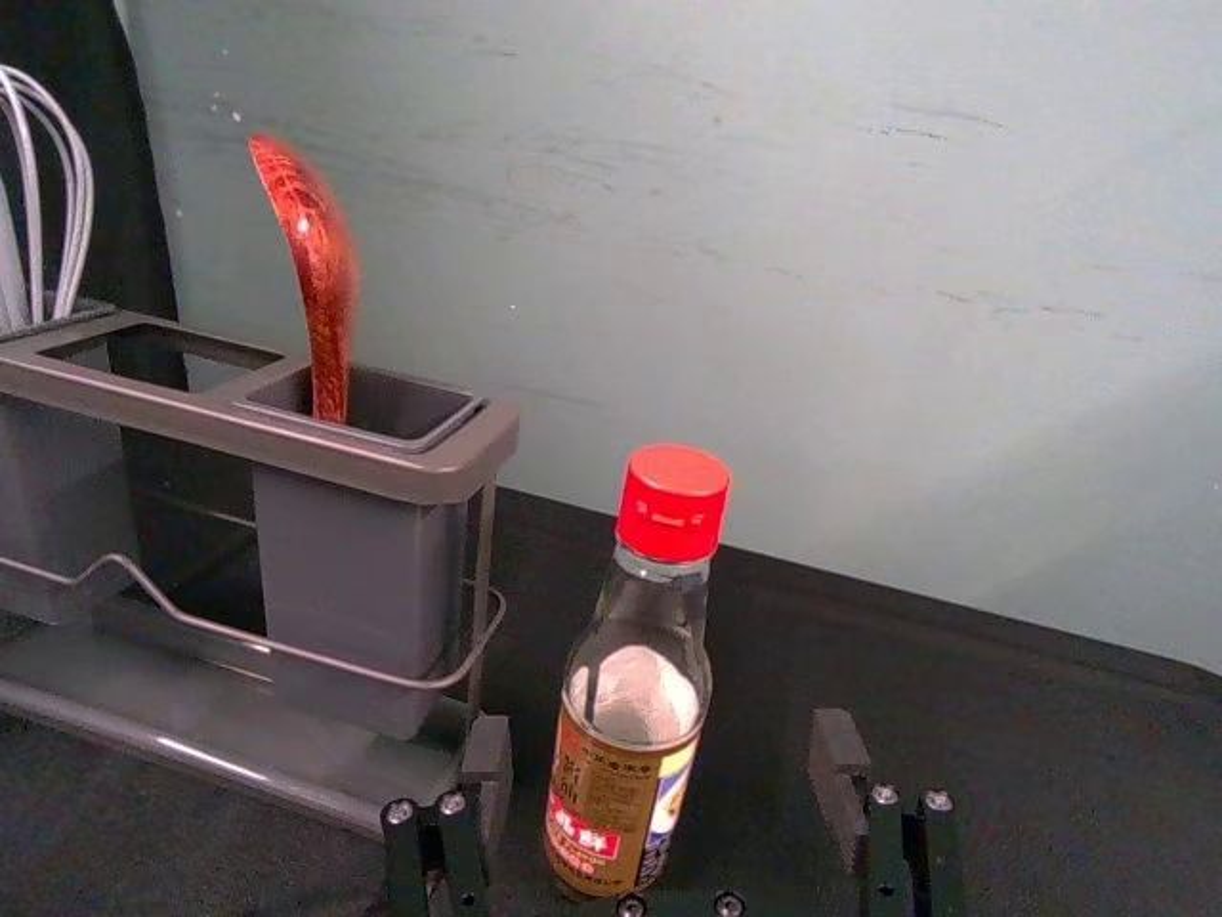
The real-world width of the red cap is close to 0.027 metres.
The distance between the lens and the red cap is 0.197 metres.
